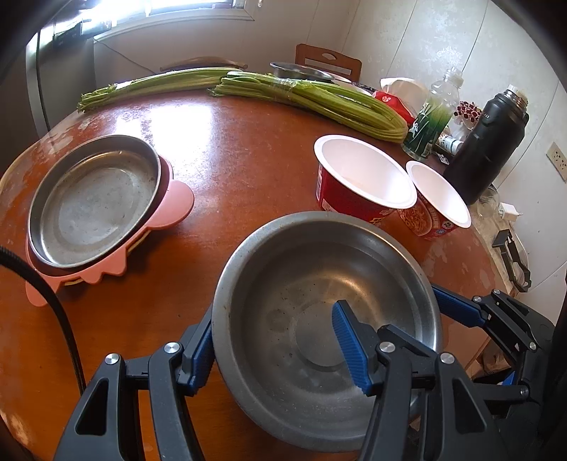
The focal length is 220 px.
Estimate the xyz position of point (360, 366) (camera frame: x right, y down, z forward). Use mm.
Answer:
(31, 47, 74)

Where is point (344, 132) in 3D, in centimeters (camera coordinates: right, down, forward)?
(11.4, -20.8, 34.2)

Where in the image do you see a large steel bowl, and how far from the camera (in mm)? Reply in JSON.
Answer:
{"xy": [319, 305], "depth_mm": 150}

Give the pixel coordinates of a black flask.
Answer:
(489,145)

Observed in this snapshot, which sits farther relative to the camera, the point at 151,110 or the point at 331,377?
the point at 151,110

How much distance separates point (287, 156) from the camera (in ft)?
0.835

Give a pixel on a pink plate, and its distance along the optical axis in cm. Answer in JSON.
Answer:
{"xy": [177, 202], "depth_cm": 14.0}

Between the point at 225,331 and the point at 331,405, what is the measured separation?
0.263 feet

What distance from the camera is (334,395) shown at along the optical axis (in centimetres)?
11.1

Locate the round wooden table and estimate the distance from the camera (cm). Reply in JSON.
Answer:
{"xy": [241, 160], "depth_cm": 23.2}

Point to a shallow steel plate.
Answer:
(92, 199)

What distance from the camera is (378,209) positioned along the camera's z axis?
6.54 inches

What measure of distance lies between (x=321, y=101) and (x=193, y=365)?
0.422 m

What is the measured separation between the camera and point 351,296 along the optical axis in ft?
0.508

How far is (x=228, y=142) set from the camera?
25.1 cm

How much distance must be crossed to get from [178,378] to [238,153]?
238mm

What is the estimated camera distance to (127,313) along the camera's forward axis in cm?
11.9

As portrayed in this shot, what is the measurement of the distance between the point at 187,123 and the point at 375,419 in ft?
1.202

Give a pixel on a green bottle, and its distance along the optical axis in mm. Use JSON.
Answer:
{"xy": [432, 121], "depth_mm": 288}

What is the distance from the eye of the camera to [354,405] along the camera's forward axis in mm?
99

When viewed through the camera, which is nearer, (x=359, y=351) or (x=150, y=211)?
(x=359, y=351)

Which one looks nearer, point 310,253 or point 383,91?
point 310,253

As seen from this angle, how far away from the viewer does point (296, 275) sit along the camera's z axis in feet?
0.489
